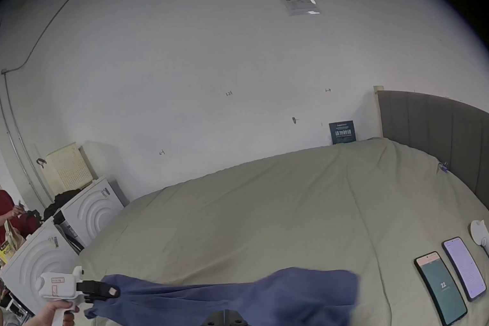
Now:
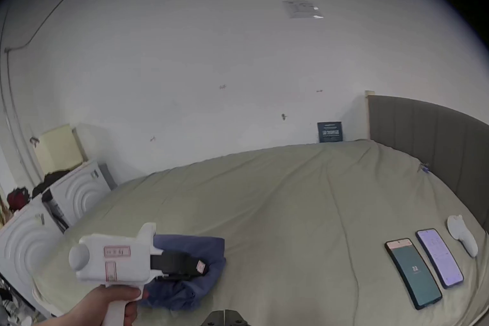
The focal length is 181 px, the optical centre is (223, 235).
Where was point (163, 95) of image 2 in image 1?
[168, 107]
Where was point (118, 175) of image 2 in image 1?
[129, 192]
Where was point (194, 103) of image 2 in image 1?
[201, 114]
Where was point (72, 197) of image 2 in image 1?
[85, 217]
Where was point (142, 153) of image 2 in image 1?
[153, 168]
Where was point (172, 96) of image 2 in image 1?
[178, 108]
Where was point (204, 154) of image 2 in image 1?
[216, 164]
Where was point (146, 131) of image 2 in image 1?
[154, 145]
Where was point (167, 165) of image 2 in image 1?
[179, 178]
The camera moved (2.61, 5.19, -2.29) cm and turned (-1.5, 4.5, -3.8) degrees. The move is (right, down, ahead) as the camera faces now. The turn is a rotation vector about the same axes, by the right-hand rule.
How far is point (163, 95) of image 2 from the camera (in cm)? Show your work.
In image 1: (168, 107)
Lens distortion: too large to triangulate
Depth ≈ 100.3 cm
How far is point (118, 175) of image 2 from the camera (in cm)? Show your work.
In image 1: (129, 192)
Lens distortion: too large to triangulate
Depth ≈ 153.1 cm
